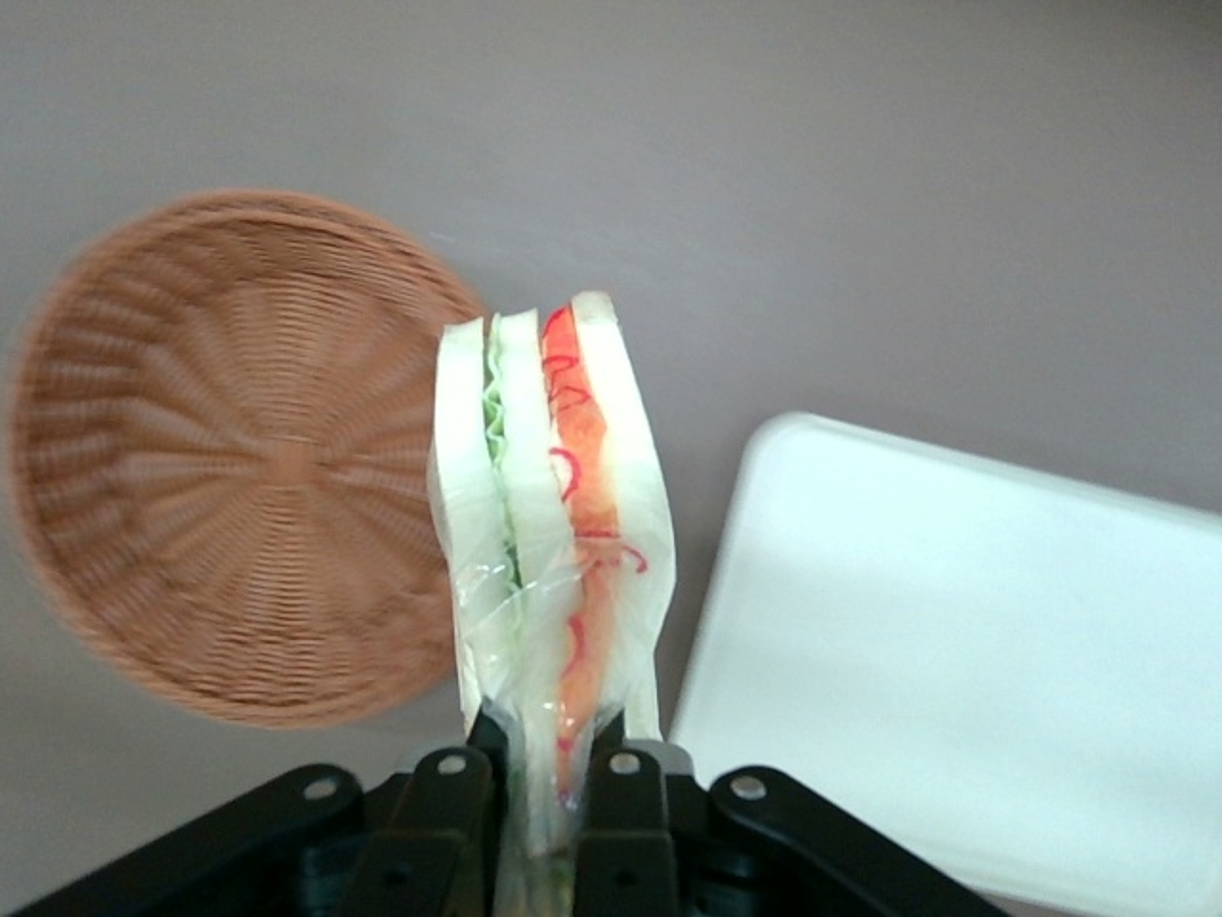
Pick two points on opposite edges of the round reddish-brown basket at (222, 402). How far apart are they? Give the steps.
True size ≈ 28.6 cm
Opposite edges: (216, 717), (261, 192)
Size in pixels = √((261 - 216)² + (717 - 192)²) = 527 px
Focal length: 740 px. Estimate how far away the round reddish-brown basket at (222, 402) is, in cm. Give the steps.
Depth = focal length × true size / size in pixels = 740 × 28.6 / 527 = 40.2 cm
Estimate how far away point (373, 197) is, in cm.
43.4
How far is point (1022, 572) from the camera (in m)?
0.457
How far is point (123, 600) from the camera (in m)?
0.430
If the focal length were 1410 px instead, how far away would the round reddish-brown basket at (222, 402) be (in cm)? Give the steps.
Depth = focal length × true size / size in pixels = 1410 × 28.6 / 527 = 76.5 cm
